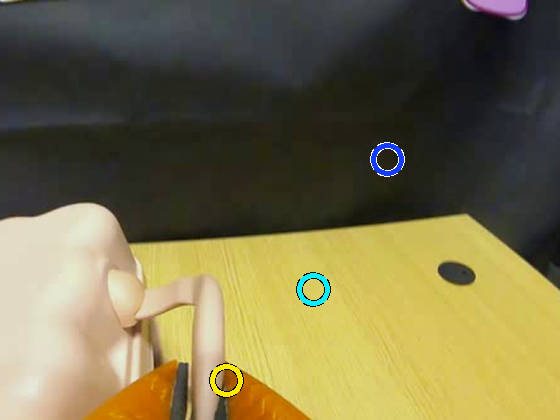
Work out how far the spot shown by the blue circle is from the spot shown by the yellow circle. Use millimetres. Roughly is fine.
443

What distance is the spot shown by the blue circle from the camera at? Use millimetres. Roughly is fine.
516

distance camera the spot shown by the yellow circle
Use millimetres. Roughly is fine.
127

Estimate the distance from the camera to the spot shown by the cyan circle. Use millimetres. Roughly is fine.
434

